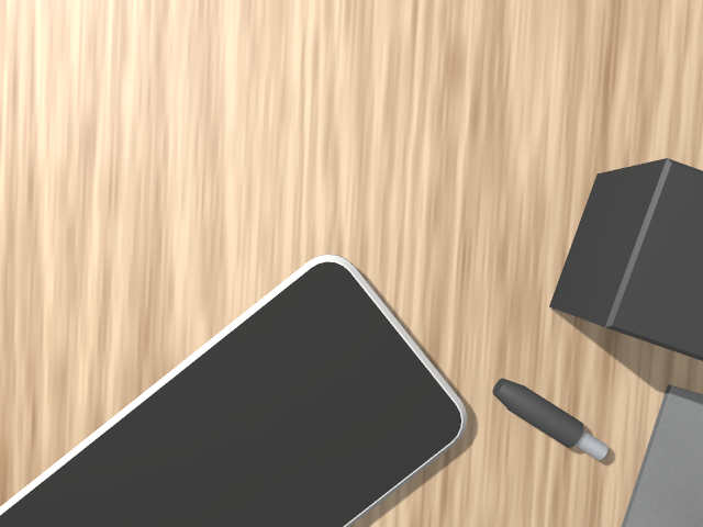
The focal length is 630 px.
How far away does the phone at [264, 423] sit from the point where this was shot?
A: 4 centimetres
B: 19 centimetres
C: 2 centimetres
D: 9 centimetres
B: 19 centimetres
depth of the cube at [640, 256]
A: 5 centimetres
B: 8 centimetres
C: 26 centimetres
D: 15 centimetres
D: 15 centimetres
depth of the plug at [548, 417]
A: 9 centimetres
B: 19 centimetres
B: 19 centimetres
